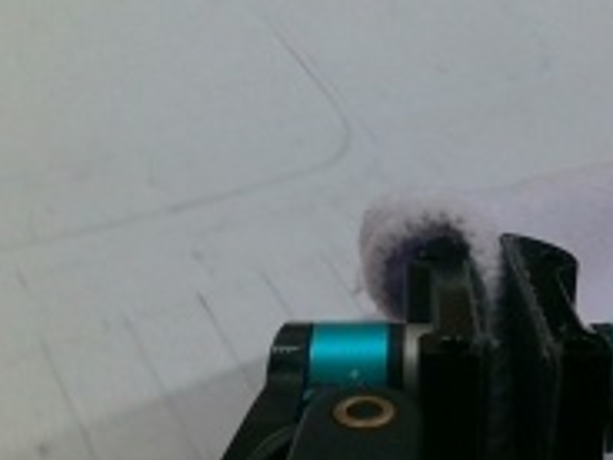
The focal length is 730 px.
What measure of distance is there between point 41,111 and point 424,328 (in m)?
0.18

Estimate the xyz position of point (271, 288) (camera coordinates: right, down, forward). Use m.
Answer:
(-0.009, 0.016, 0.204)

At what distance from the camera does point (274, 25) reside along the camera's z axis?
0.977 ft

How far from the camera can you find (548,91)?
31.1cm

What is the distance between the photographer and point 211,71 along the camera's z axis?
26.7 cm

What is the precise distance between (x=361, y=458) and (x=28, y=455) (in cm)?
11.8

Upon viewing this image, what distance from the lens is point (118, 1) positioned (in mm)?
283

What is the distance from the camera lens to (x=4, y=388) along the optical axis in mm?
169

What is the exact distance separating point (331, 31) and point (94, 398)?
188mm

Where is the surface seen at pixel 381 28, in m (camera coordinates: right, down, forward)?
(0.033, -0.087, 0.315)

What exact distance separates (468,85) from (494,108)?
0.053 ft

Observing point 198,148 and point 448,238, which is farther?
point 198,148

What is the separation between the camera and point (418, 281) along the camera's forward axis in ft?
0.34

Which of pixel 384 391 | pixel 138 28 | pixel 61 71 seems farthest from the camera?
pixel 138 28

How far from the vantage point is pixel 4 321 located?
0.18 m

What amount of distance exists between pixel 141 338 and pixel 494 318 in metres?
0.11

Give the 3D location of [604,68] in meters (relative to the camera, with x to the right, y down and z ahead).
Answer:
(0.146, -0.080, 0.341)

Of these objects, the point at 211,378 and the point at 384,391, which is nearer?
the point at 384,391

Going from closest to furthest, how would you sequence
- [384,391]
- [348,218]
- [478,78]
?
[384,391]
[348,218]
[478,78]

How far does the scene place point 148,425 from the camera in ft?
0.56

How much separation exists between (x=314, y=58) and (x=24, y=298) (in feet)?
0.49

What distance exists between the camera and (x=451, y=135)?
272 mm

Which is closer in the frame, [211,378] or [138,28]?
[211,378]
